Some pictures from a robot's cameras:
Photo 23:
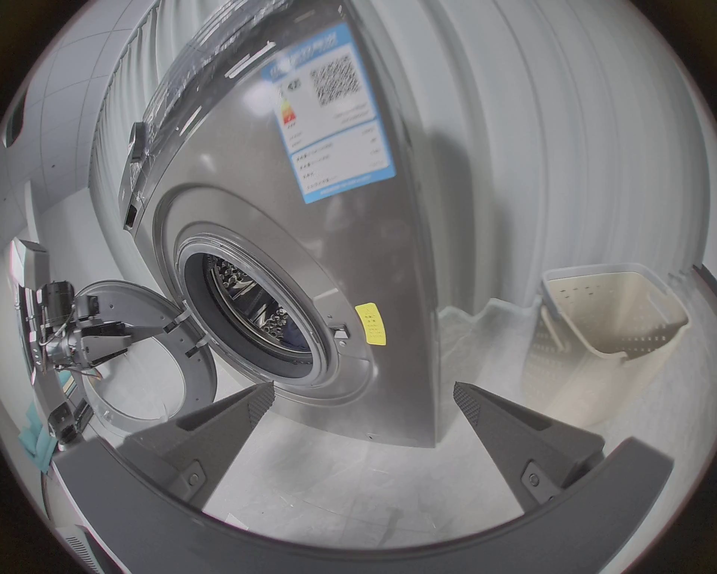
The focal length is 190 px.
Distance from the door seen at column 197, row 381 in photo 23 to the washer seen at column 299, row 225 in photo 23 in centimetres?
50.5 centimetres
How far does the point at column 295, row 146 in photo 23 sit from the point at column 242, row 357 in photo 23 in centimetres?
44.4 centimetres
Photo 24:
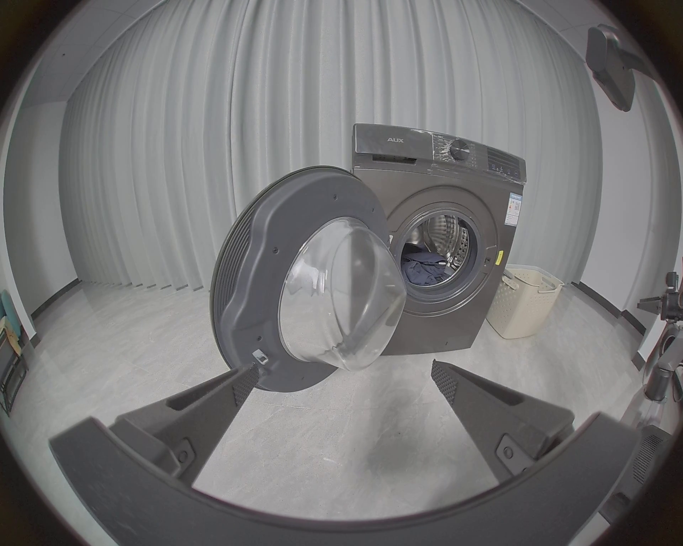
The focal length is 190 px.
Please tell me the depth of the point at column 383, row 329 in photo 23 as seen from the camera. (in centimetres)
18.8 centimetres
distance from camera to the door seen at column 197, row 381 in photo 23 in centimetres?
36.7 centimetres
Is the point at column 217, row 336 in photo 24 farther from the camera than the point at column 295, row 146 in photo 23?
yes
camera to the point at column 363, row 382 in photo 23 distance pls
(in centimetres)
26.8 centimetres
